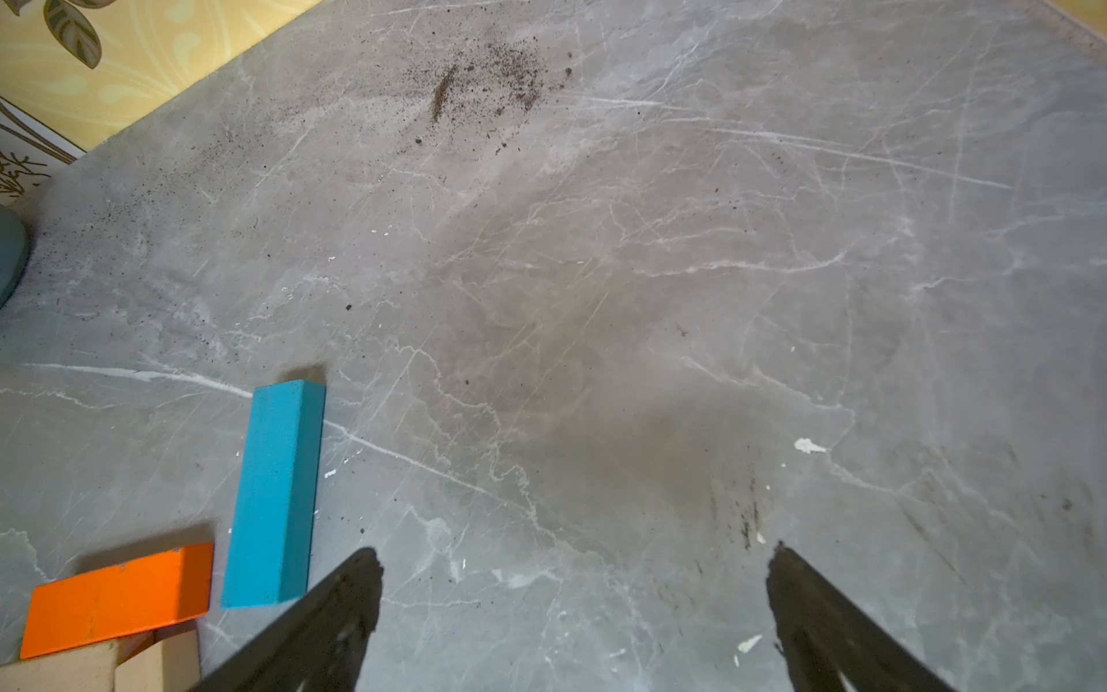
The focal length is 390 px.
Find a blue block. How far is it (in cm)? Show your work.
Position in the image: (274, 508)
Opposite edges: (238, 490), (313, 502)
Apparent size = √((313 − 238)² + (502 − 490)²) = 76 px
Actual size ≈ 3.5 cm
Depth = focal length × actual size ÷ apparent size = 390 × 3.5 ÷ 76 = 18.0 cm
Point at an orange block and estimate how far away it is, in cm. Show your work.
Position in the image: (144, 594)
Opposite edges: (108, 567), (126, 635)
Apparent size = √((126 − 108)² + (635 − 567)²) = 70 px
Actual size ≈ 3.1 cm
Depth = focal length × actual size ÷ apparent size = 390 × 3.1 ÷ 70 = 17.3 cm
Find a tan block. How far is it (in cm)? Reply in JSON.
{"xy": [163, 669], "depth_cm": 16.9}
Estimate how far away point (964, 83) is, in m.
0.174
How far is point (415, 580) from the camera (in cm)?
16.5
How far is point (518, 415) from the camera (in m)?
0.176
